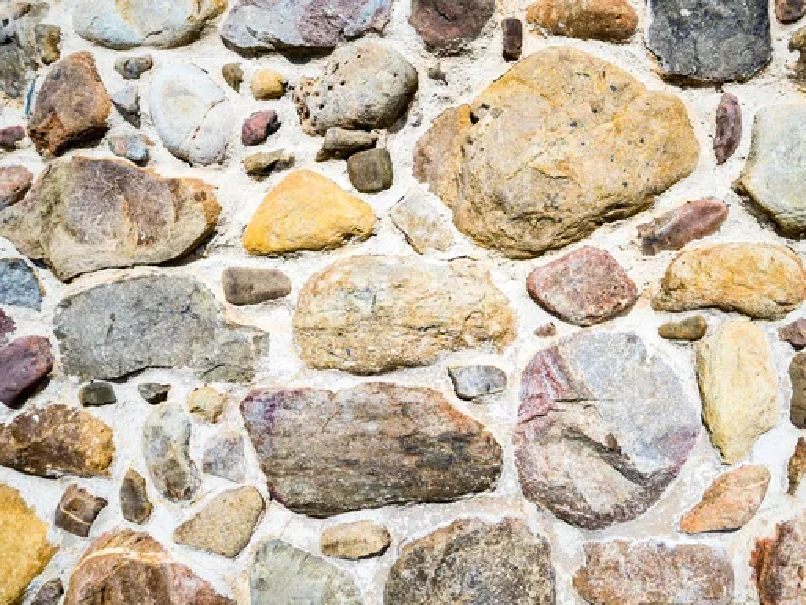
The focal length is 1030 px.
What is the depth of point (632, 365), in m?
1.37
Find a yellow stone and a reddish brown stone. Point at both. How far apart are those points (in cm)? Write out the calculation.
Yellow stone: at (307, 217), depth ≈ 143.9 cm
Reddish brown stone: at (583, 288), depth ≈ 137.2 cm
Offset in the image plane ≈ 39.1 cm
Depth offset = 143.9 − 137.2 = 6.7 cm
Total distance = √(offset in the image plane² + depth offset²) = √(39.1² + 6.7²) = 39.7 cm
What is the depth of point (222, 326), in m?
1.47
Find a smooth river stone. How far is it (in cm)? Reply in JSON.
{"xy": [553, 151], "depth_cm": 135.2}
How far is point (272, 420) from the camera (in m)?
1.44
